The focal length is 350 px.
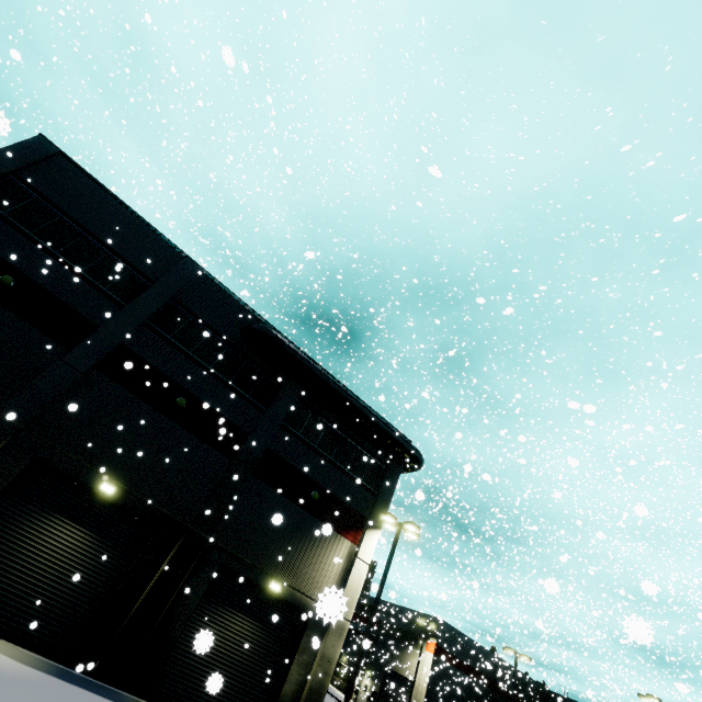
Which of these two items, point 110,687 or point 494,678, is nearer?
point 110,687

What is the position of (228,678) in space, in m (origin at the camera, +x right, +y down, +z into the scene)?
(-4.81, 12.87, 13.80)

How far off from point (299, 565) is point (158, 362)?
11.4 m

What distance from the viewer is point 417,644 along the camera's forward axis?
4184 cm

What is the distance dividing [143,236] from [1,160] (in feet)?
18.6

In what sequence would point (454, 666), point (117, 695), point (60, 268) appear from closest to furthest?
point (117, 695) → point (60, 268) → point (454, 666)

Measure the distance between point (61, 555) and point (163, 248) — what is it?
13.6 m

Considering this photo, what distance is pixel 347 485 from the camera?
19203 mm

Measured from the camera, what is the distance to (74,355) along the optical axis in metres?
14.0

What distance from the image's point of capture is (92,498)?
1331 cm

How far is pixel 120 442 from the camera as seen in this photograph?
14.1 m

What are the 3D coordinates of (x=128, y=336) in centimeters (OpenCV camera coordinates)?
(-734, -49, 1159)

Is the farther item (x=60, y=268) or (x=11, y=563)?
(x=60, y=268)

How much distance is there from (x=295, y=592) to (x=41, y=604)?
9.22 m

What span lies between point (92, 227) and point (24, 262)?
3162mm

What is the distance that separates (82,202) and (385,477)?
2084 cm

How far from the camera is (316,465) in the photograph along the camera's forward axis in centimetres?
1856

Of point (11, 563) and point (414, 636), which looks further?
point (414, 636)

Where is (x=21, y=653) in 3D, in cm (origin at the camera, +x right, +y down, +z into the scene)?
(-985, 903, 1049)

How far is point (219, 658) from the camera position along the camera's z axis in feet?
45.4

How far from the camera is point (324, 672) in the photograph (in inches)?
601

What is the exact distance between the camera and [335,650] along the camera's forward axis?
51.9ft

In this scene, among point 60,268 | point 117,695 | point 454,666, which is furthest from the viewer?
point 454,666
